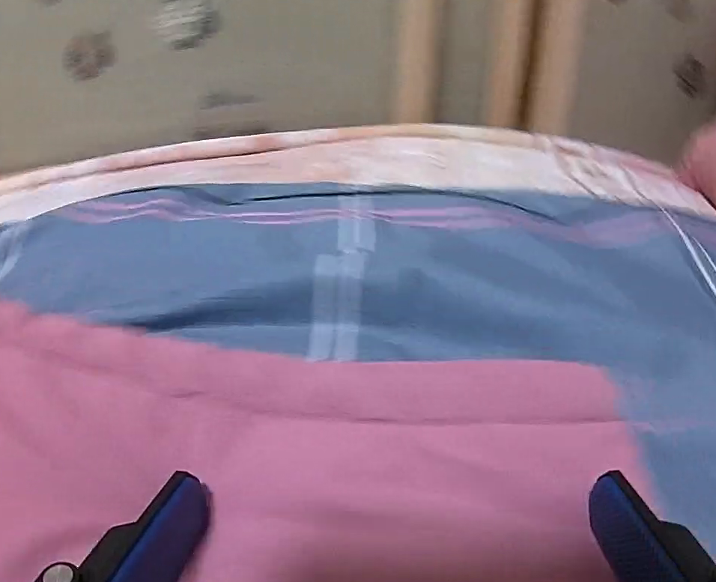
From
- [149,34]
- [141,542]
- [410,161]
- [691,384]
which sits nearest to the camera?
[141,542]

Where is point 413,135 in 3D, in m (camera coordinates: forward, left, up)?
(0.578, -0.069, 0.205)

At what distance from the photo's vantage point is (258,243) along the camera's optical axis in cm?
30.6

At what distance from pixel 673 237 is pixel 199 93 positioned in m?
0.62

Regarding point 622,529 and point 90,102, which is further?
point 90,102

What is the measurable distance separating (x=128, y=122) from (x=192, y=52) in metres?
0.14

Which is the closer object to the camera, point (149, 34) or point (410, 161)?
point (410, 161)

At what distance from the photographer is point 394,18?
0.56 metres

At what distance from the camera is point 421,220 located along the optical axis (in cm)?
34.9

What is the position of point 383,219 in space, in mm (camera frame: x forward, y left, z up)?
(349, -19, 55)

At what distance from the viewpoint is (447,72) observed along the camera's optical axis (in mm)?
630

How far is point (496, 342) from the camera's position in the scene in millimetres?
226

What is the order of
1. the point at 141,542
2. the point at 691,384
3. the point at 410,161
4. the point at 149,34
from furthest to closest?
the point at 149,34 > the point at 410,161 > the point at 691,384 > the point at 141,542

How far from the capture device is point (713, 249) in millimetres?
343

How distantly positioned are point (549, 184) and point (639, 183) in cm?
15.7

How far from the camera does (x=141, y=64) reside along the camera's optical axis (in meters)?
0.56

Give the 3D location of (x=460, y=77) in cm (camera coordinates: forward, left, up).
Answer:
(63.4, -14.7, 32.9)

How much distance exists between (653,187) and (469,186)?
0.875 ft

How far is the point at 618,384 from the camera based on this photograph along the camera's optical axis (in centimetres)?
20.0

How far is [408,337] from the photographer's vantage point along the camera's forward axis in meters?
0.23

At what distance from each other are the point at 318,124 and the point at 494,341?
514 millimetres

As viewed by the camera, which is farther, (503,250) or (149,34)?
(149,34)

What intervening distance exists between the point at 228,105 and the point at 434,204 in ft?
1.31
